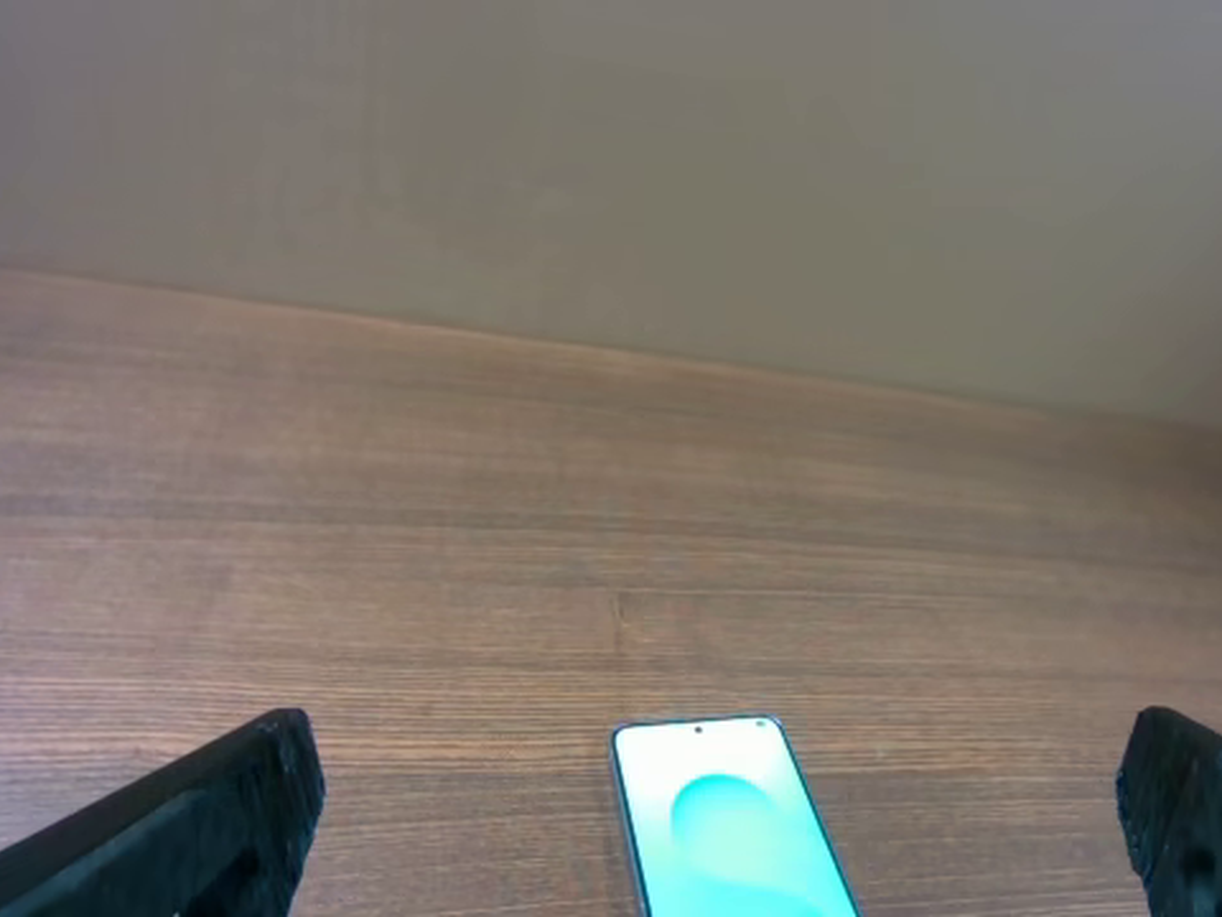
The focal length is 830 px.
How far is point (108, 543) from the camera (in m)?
0.337
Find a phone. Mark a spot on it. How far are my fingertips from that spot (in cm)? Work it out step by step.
Where the fingertips would meet: at (719, 752), depth ~ 9.5 cm
Phone: at (734, 857), depth ~ 27.4 cm
Ahead = object depth - fingertip depth = 27.4 - 9.5 = 17.9 cm
Right of the fingertips ~ 0.3 cm
Down from the fingertips ~ 9.9 cm
Distance = sqrt(ahead**2 + right**2 + down**2) = sqrt(17.9**2 + 0.3**2 + 9.9**2) = 20.5 cm
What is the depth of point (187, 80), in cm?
48.4
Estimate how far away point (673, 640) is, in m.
0.367
